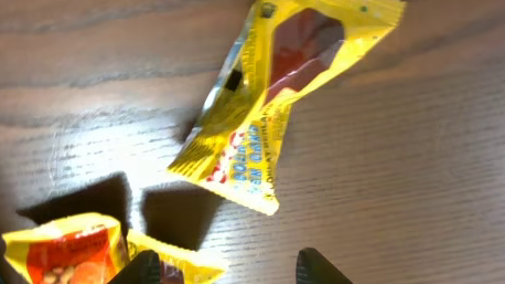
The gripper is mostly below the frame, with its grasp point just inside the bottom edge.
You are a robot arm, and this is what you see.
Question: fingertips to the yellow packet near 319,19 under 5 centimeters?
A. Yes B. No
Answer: B

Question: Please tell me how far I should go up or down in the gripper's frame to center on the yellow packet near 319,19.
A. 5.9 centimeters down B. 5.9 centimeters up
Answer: B

